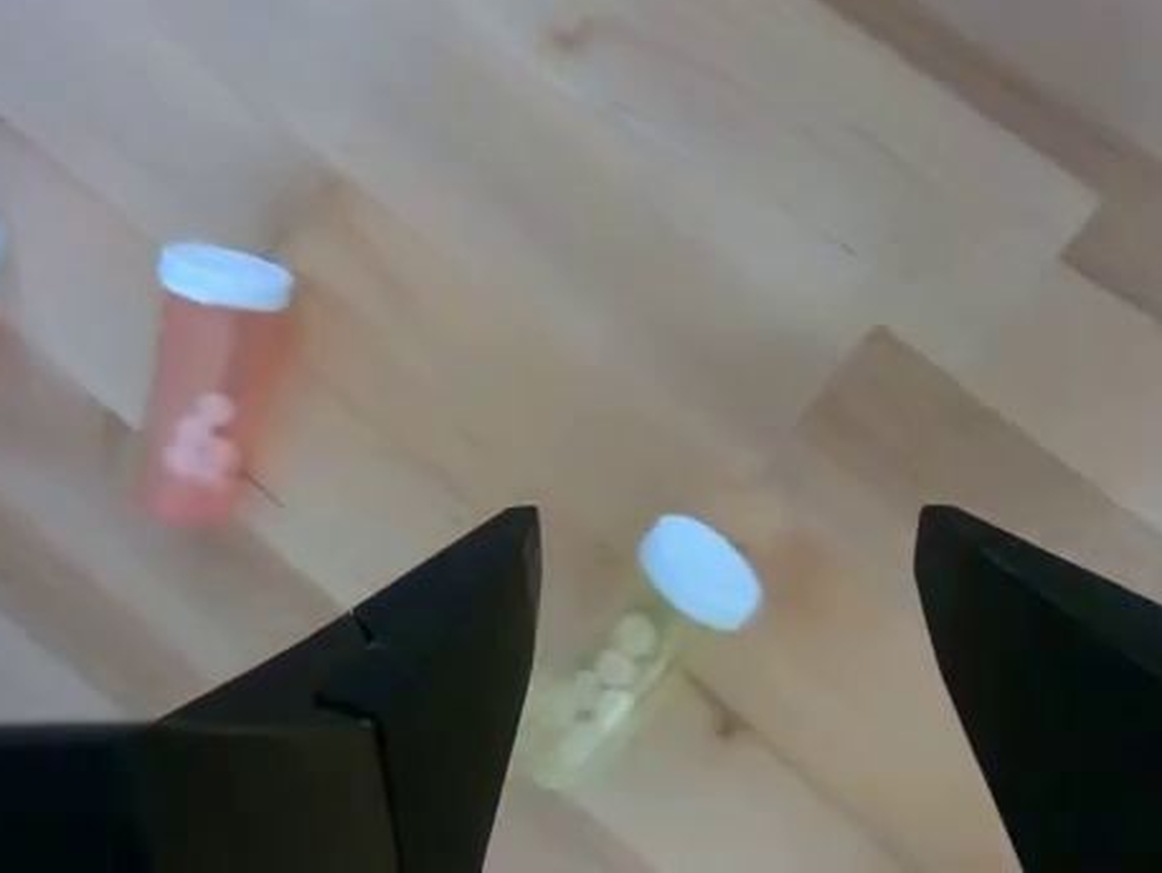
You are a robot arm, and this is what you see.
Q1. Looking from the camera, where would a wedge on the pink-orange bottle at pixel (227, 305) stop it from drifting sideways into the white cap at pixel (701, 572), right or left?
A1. Right

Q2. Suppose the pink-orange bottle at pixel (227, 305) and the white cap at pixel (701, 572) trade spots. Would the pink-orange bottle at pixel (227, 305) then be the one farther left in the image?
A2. No

